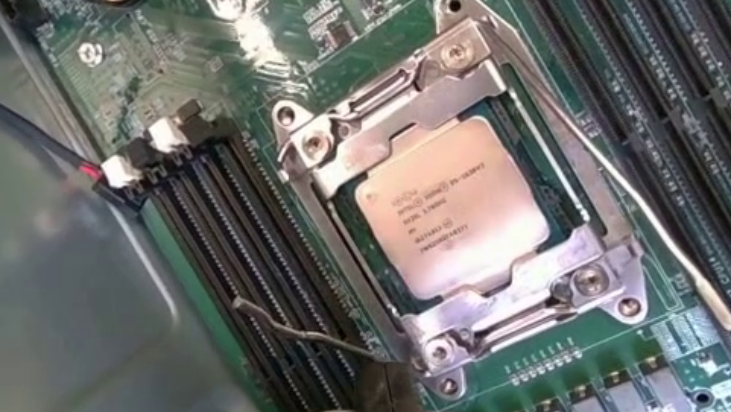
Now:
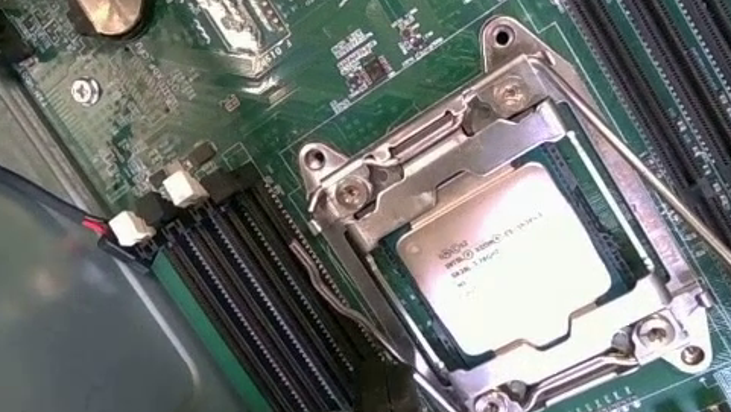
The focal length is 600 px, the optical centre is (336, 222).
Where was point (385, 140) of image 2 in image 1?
[347, 97]
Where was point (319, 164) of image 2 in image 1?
[290, 120]
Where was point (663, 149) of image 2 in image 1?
[597, 107]
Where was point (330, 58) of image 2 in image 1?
[302, 23]
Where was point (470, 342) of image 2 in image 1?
[420, 288]
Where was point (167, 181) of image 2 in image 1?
[153, 128]
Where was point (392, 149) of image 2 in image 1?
[352, 104]
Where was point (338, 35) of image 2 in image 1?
[309, 3]
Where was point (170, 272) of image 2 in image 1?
[156, 217]
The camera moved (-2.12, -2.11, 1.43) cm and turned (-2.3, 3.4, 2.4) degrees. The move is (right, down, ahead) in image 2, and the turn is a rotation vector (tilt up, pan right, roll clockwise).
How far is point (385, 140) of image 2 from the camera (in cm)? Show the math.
In image 1: (347, 97)
Lens distortion: small
Without the rotation = (347, 97) rotated by (2.3, -3.4, -2.4) degrees = (306, 72)
Shift in x = 306 − 385 = -79 px
Pixels from centre = 306 − 336 = -30 px
Depth = (focal length × move right − pixels from centre × move ahead) / shift = (600 × (-2.12) − (-30) × 1.43) / (-79) = (-1272 − (-42.9)) / (-79) = -1229.1 / (-79) = 15.6 cm
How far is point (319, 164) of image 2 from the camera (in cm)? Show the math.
In image 1: (290, 120)
Lens distortion: small
Without the rotation = (290, 120) rotated by (2.3, -3.4, -2.4) degrees = (249, 97)
Shift in x = 249 − 319 = -70 px
Pixels from centre = 249 − 336 = -87 px
Depth = (focal length × move right − pixels from centre × move ahead) / shift = (600 × (-2.12) − (-87) × 1.43) / (-70) = (-1272 − (-124.41)) / (-70) = -1147.59 / (-70) = 16.4 cm
